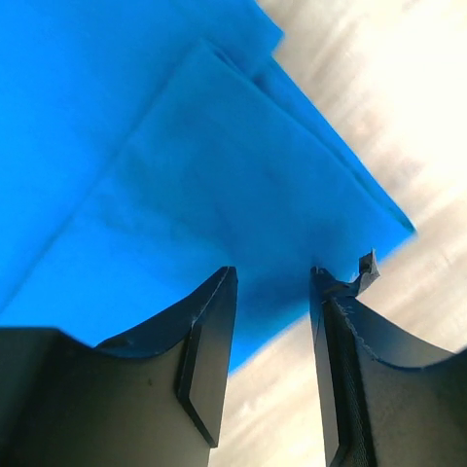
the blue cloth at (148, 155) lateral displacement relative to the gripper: left 5 cm
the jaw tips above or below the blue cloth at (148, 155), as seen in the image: below
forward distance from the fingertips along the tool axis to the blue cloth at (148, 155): 3 cm
